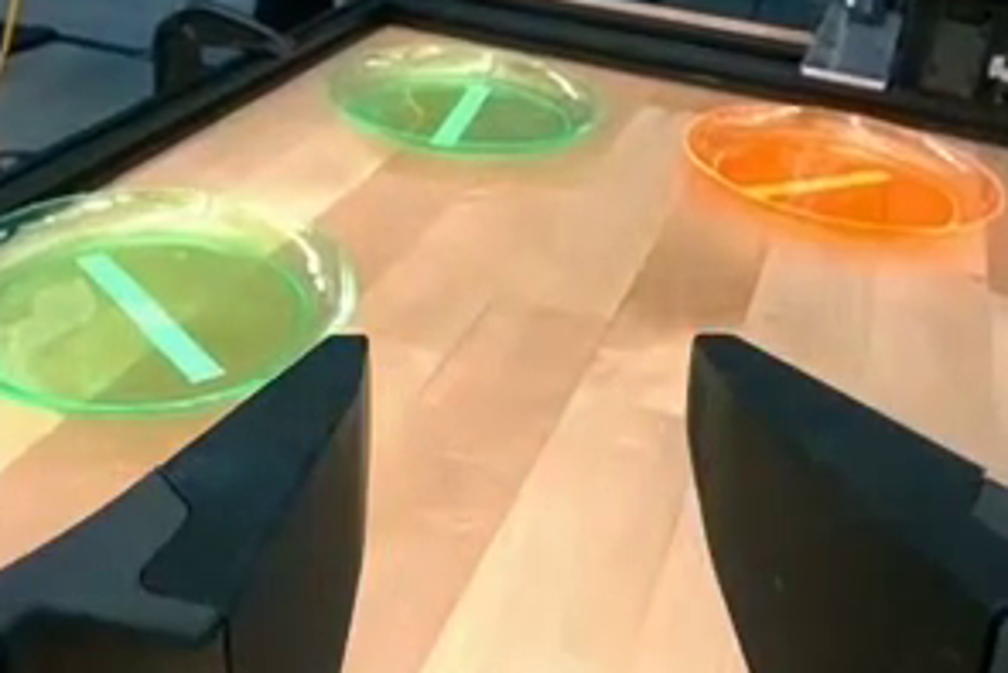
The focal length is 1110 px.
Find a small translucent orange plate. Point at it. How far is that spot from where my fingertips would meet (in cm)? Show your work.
Where the fingertips would meet: pixel (526, 379), depth: about 11.0 cm
Small translucent orange plate: pixel (842, 172), depth: about 58.7 cm
Forward = object depth - fingertip depth = 58.7 - 11.0 = 47.7 cm
Right of the fingertips: about 21.3 cm
Down from the fingertips: about -2.6 cm
Distance = sqrt(forward^2 + right^2 + down^2) = sqrt(47.7^2 + 21.3^2 + (-2.6)^2) = 52.3 cm
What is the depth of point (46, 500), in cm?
32.3
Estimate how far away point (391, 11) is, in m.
0.77
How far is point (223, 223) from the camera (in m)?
0.49
